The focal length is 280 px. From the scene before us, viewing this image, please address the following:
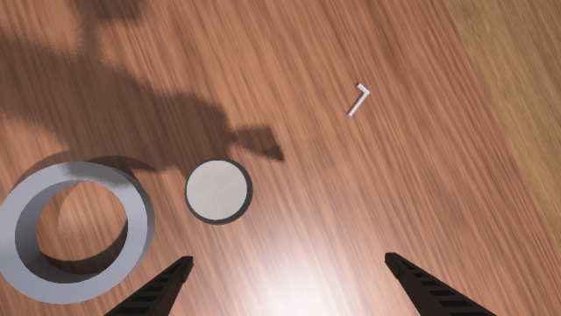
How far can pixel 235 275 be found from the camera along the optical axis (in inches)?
9.89

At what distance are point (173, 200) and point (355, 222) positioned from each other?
172 millimetres

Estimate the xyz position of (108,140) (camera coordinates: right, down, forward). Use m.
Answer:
(-0.150, -0.015, 0.246)

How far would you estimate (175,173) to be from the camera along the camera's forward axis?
9.96 inches

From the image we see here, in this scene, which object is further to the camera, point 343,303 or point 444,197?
point 444,197

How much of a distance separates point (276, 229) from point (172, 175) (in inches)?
4.20

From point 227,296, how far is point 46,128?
211 millimetres

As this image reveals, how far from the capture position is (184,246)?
0.247 meters

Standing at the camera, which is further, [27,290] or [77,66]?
[77,66]

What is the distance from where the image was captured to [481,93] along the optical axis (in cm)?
32.5

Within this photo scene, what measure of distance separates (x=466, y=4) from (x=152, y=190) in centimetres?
190.1

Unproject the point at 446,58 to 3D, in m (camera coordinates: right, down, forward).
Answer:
(0.190, -0.114, 0.322)

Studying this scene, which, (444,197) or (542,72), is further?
(542,72)

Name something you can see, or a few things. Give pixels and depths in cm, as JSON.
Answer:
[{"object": "bottle", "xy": [218, 190], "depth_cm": 14.3}, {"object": "hex key", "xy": [359, 100], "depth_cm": 29.1}]

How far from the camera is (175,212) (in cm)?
24.9

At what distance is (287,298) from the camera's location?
0.842 feet

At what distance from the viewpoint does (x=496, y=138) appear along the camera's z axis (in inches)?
12.63

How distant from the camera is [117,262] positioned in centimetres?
21.4
